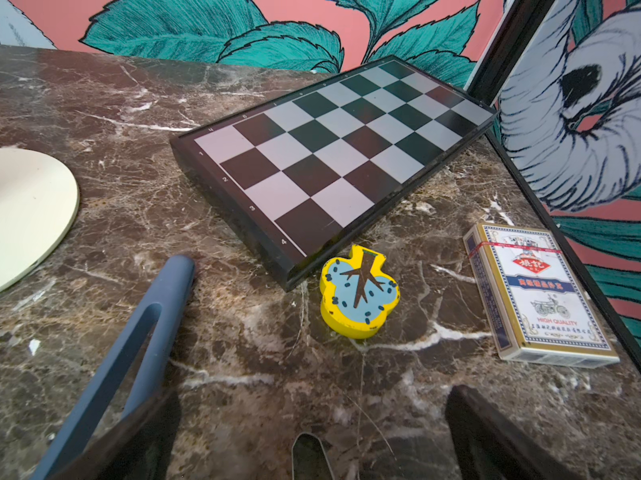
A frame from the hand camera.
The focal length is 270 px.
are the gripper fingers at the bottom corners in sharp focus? No, the dark fingers at the bottom corners look blurry.
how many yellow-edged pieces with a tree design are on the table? There is one.
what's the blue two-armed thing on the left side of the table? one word Tongs
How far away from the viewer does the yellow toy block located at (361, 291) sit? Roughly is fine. 7 inches
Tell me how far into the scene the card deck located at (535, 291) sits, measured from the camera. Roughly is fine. 7 inches
